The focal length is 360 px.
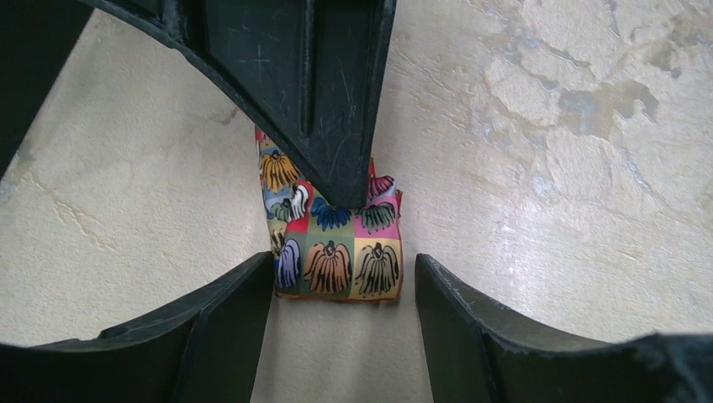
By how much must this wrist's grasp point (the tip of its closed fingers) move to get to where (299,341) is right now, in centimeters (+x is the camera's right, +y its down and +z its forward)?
(-1.8, 3.3, 0.2)

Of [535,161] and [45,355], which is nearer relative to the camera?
[45,355]

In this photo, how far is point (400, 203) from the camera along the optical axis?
165 mm

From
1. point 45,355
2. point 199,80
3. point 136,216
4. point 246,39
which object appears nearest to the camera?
point 45,355

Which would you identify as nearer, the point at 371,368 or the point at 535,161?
the point at 371,368

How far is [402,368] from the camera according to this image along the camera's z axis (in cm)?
14.6

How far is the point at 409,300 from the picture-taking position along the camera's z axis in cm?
15.4

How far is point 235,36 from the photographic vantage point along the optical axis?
109mm

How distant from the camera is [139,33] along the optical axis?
0.199 meters

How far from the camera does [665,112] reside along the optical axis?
0.174 metres

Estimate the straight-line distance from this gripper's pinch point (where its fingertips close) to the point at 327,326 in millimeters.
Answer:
28

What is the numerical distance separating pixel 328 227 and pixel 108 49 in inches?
6.57

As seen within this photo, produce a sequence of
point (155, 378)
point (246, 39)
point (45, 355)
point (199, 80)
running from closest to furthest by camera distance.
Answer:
point (45, 355)
point (155, 378)
point (246, 39)
point (199, 80)

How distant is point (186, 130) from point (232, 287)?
110 mm

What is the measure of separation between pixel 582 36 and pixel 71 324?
0.281 m

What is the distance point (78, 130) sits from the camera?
182mm

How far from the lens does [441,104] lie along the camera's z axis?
0.180 meters

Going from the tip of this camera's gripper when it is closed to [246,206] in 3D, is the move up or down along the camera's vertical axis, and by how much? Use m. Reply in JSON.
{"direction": "up", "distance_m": 0.023}

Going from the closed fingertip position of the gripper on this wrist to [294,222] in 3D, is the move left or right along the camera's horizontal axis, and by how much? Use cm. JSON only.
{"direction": "left", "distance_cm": 1.8}

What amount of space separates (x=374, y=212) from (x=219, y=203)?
0.077m

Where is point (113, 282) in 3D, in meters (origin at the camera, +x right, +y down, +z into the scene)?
(-0.110, 0.036, 0.160)

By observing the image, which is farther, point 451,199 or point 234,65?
point 451,199

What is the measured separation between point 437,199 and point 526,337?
0.329ft

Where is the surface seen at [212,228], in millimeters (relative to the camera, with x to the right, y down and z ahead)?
(-68, 12, 166)

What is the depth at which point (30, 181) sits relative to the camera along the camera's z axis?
174 mm

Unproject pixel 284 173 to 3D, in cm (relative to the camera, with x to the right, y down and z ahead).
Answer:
(-3.2, -1.2, 15.4)

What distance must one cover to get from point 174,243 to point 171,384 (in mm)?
108
